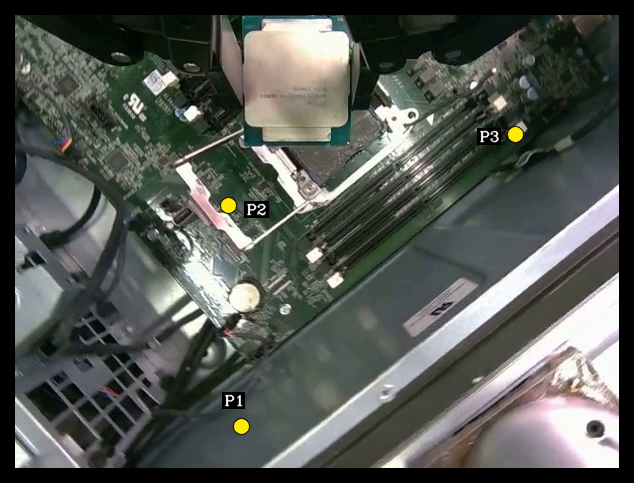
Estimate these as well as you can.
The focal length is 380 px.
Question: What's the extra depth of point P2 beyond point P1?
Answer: 7.3 centimetres

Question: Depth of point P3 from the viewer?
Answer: 22.9 centimetres

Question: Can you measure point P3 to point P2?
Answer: 18.7 centimetres

